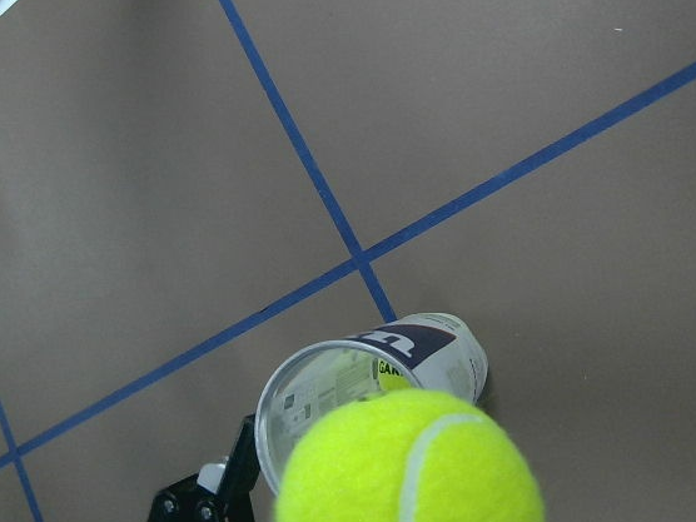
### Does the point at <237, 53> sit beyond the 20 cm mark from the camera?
yes

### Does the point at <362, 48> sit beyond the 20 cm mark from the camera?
yes

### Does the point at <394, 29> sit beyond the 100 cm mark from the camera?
no

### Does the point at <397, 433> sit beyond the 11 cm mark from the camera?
yes

